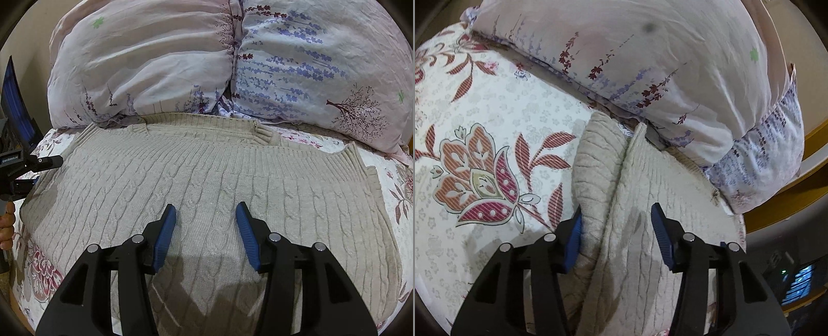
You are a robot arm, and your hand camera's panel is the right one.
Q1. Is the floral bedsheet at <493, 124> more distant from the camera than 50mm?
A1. yes

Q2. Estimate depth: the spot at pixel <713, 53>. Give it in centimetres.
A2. approximately 11.3cm

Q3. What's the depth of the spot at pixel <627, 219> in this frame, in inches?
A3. approximately 4.6in

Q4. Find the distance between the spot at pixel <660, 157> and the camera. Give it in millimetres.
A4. approximately 212mm

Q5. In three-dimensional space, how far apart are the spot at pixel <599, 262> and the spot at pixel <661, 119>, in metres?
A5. approximately 0.176m

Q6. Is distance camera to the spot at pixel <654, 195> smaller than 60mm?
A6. no

